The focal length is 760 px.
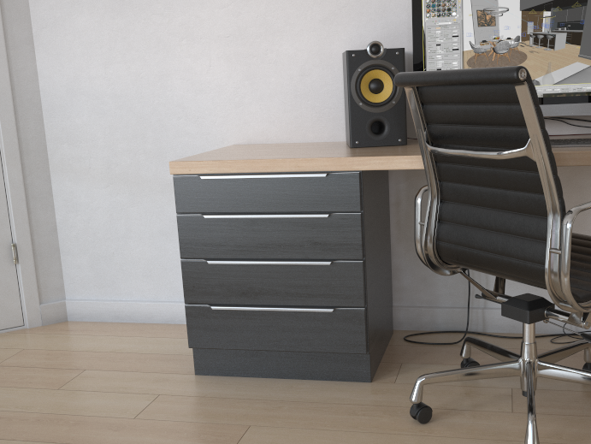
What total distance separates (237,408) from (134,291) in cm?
110

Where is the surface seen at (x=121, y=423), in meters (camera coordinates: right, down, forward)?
(-0.53, 0.61, 2.30)

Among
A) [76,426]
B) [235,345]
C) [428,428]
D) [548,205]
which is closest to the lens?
[548,205]

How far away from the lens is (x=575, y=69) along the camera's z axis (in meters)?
2.51

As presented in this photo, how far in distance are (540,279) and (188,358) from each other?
1.43m

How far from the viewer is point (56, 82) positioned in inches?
126

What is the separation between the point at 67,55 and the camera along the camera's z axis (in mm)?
3155

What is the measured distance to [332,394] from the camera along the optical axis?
7.89 ft

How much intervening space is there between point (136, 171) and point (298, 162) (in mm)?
1053

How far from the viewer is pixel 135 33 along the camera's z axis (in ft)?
10.0

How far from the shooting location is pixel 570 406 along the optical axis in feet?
7.22

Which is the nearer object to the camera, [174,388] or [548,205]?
[548,205]

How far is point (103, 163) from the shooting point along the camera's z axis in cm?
321

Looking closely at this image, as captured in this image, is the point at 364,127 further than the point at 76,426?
Yes

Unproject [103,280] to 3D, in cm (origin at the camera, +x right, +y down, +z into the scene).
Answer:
(-83, 25, 331)

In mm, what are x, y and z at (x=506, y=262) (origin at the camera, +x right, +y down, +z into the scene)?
(552, 105, 1956)

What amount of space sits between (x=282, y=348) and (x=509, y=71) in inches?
48.1

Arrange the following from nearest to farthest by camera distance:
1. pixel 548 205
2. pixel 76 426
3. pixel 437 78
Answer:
1. pixel 548 205
2. pixel 437 78
3. pixel 76 426

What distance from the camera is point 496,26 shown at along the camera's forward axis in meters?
2.55

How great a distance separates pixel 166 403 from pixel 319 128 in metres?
1.18

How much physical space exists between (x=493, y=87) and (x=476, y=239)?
0.44 metres

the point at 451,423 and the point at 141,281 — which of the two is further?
the point at 141,281

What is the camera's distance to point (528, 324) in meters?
2.11
